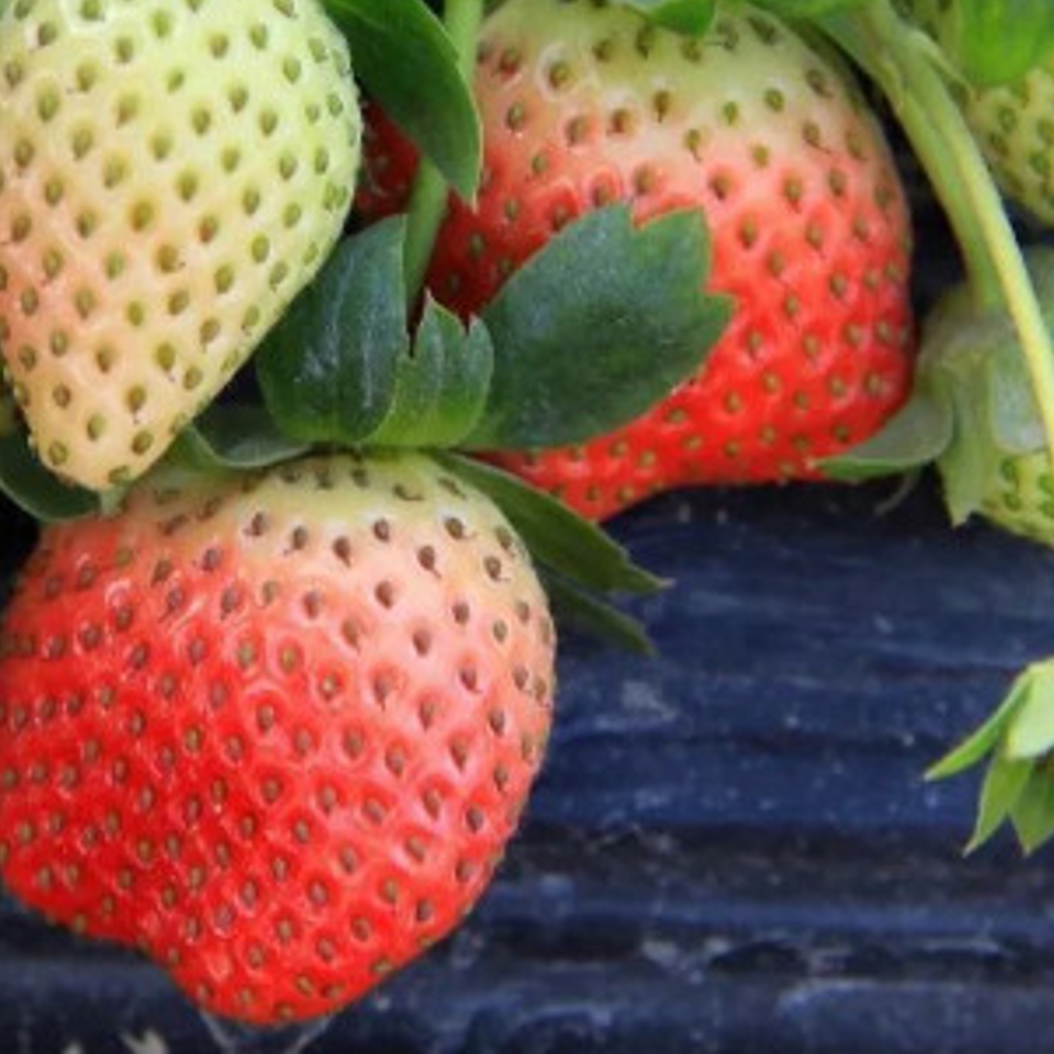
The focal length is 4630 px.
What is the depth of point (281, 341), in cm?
32.7
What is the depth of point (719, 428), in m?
0.344
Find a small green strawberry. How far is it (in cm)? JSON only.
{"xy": [138, 173], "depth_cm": 30.8}
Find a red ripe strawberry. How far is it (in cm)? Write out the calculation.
Position in the image: (271, 723)
Opposite edges: (19, 891), (523, 555)
Size in pixels = sqrt((523 - 19)**2 + (891 - 555)**2) = 606 px
Actual size ~ 4.3 cm
Distance from the camera = focal length * actual size / size in pixels = 4630 * 4.3 / 606 = 32.9 cm
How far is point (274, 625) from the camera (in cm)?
32.4
